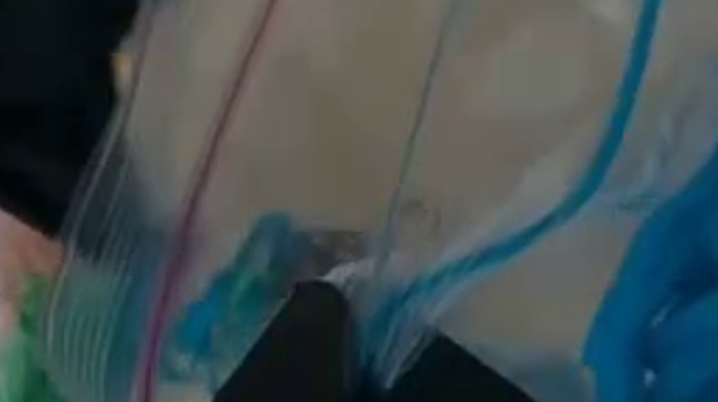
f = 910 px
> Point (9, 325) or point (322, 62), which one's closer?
Point (322, 62)
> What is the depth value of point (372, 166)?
Roughly 33.0cm
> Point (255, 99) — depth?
Roughly 36.3cm
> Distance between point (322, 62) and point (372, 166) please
Roughly 4.6cm
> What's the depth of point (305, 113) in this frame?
Roughly 34.6cm
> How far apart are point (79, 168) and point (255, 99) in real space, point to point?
Roughly 9.1cm
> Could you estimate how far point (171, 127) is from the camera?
Roughly 39.5cm
